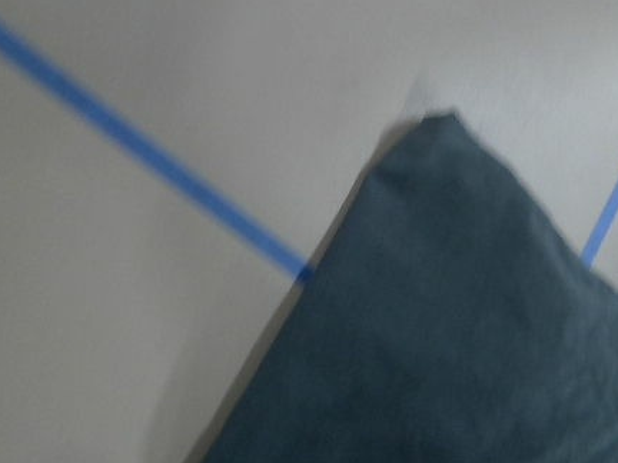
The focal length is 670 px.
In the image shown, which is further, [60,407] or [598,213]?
[598,213]

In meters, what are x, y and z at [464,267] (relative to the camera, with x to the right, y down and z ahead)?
(0.082, 0.019, 0.347)

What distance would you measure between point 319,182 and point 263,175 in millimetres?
28

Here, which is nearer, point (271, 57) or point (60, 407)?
point (60, 407)

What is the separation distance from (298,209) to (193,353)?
0.264 feet

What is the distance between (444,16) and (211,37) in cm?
12.6

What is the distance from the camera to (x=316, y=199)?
1.044 ft

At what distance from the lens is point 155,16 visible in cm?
29.4

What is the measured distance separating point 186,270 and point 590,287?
0.769 feet

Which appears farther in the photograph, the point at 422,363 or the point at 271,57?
the point at 422,363

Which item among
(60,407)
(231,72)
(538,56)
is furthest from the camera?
(538,56)

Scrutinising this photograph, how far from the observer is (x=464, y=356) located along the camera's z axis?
0.347 meters

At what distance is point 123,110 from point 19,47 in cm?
4.5

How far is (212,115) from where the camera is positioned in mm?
302

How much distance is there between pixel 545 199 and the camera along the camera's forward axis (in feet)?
1.211

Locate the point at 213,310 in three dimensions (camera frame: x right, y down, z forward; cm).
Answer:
(-4.2, 3.5, 30.0)

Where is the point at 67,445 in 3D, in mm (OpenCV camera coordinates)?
(-97, 87, 278)

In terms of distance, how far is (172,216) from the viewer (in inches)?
11.60

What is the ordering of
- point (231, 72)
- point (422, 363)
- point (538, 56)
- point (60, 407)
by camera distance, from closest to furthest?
point (60, 407)
point (231, 72)
point (422, 363)
point (538, 56)

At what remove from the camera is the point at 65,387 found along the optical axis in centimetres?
27.8

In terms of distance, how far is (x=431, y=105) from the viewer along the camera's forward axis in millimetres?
341

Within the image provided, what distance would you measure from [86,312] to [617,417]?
0.305 m

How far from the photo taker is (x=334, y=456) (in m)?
0.319
